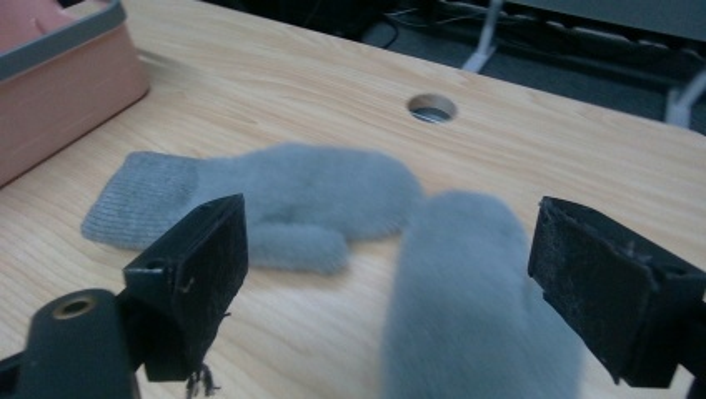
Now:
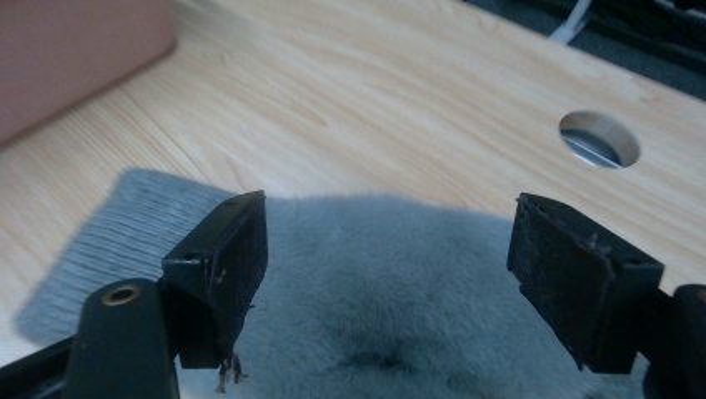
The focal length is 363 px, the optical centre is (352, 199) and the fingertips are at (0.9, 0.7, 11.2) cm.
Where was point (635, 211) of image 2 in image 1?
[451, 144]
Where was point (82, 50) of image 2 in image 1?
[90, 96]
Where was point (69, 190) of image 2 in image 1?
[91, 179]
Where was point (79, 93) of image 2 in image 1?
[88, 125]
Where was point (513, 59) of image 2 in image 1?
[380, 69]
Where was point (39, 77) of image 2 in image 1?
[65, 114]
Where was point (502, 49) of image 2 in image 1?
[373, 65]
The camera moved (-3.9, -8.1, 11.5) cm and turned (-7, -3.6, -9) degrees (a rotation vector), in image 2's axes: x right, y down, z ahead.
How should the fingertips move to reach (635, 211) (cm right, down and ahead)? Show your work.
In image 1: (451, 144)
Lens distortion: small
Corrected for the turn = (451, 144) rotated by (7, 3.6, 9) degrees = (490, 115)
Disparity in x = 490 - 635 = -145 px
Pixels from centre = 490 - 352 = 138 px
Depth = (focal length * move right - pixels from centre * move ahead) / disparity = (363 * (-3.9) - 138 * 11.5) / (-145) = (-1415.7 - 1587) / (-145) = -3002.7 / (-145) = 20.7 cm
Right of the camera ≈ 16.3 cm
Down from the camera ≈ 0.7 cm
Offset = (right, down, depth) - fingertips = (16.3, 0.7, 20.7) - (0.9, 0.7, 11.2) = (15.4, 0.0, 9.5) cm
Between the fingers? no
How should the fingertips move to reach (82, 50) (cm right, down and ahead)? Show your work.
In image 1: (90, 96)
Lens distortion: small
Corrected for the turn = (90, 96) rotated by (7, 3.6, 9) degrees = (134, 13)
Disparity in x = 134 - 82 = 52 px
Pixels from centre = 134 - 352 = -218 px
Depth = (focal length * move right - pixels from centre * move ahead) / disparity = (363 * (-3.9) - (-218) * 11.5) / 52 = (-1415.7 - (-2507)) / 52 = 1091.3 / 52 = 21.0 cm
Right of the camera ≈ -15.8 cm
Down from the camera ≈ -8.7 cm
Offset = (right, down, depth) - fingertips = (-15.8, -8.7, 21.0) - (0.9, 0.7, 11.2) = (-16.7, -9.4, 9.8) cm
Between the fingers? no
